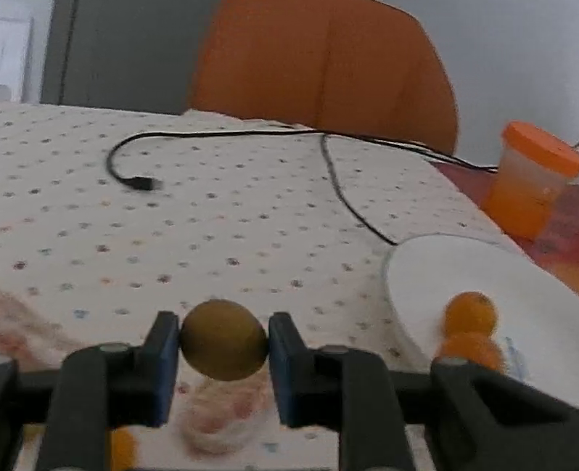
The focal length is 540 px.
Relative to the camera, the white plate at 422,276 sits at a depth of 37.0 centimetres.
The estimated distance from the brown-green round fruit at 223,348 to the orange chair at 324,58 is 75.8 centimetres.
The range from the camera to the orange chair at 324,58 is 82.4 centimetres.
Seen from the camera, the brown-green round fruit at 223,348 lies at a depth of 13.5 centimetres.
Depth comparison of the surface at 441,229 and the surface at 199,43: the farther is the surface at 199,43.
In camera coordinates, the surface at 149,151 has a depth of 45.8 centimetres.
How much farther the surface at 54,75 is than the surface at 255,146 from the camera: 99.7 centimetres.
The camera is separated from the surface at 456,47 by 122.6 centimetres.
